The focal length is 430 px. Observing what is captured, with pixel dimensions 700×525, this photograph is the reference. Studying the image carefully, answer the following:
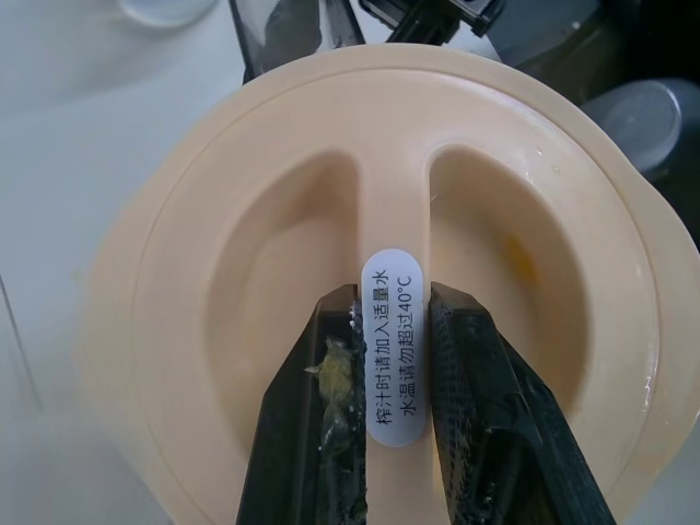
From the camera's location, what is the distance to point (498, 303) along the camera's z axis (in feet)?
0.365

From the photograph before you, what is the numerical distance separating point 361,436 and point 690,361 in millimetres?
79

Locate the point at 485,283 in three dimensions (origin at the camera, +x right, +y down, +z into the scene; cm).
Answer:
(3.5, 0.5, 11.3)

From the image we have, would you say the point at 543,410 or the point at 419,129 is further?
the point at 419,129

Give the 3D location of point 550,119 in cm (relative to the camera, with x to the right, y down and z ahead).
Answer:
(4.9, -3.5, 10.5)

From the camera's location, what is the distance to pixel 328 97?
10.6cm

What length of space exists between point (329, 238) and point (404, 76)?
0.148 feet

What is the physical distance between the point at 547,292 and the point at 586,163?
0.032 m

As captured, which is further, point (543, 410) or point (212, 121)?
point (212, 121)

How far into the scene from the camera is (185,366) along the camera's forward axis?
9.5cm

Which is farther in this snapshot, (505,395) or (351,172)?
(351,172)

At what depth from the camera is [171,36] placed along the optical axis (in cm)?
31.6

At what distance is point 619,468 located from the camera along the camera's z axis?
90 mm

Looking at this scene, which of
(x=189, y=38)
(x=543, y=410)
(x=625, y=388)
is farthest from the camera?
(x=189, y=38)

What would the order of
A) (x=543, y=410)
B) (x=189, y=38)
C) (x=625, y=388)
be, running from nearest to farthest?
(x=543, y=410), (x=625, y=388), (x=189, y=38)

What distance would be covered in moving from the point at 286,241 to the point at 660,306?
9.0 centimetres

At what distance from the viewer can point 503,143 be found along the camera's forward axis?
0.103 metres

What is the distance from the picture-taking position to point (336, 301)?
3.47 inches

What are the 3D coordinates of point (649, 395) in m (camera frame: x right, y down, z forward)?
(0.065, 0.029, 0.092)

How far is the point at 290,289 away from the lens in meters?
0.115

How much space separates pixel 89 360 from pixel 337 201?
6.8 cm

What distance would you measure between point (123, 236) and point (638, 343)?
0.119m

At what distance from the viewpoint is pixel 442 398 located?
79mm
